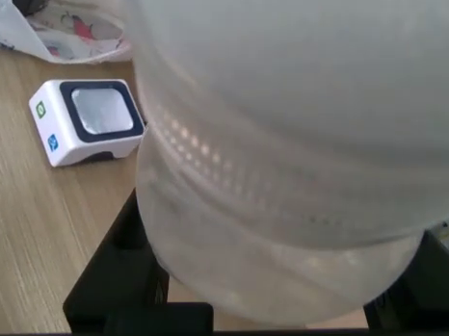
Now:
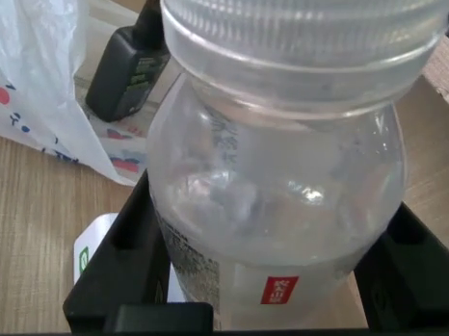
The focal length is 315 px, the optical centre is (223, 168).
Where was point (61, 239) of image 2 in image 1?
[15, 103]
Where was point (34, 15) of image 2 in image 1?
out of view
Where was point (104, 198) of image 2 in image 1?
[37, 75]
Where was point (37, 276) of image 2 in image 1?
[10, 121]
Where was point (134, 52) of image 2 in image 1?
out of view
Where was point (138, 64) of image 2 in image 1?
out of view
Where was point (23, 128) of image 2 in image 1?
out of view
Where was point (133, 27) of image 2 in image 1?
out of view
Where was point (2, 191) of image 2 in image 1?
out of view
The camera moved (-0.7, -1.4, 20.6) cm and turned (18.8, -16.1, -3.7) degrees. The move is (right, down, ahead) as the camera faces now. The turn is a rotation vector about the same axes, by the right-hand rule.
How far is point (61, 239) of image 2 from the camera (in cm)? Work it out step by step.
Same point in image 1: (15, 103)
Lens distortion: small
Without the rotation = (15, 103) rotated by (-18.8, 16.1, 3.7) degrees = (128, 201)
Disparity in x = 128 - 61 = 67 px
Pixels from centre = 128 - 223 = -95 px
Depth = (focal length * move right - pixels from centre * move ahead) / disparity = (315 * (-0.7) - (-95) * 20.6) / 67 = (-220.5 - (-1957)) / 67 = 1736.5 / 67 = 25.9 cm
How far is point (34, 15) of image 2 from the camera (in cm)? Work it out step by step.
Same point in image 1: out of view, so can't triangulate
Depth by eye ≈ 22.5 cm
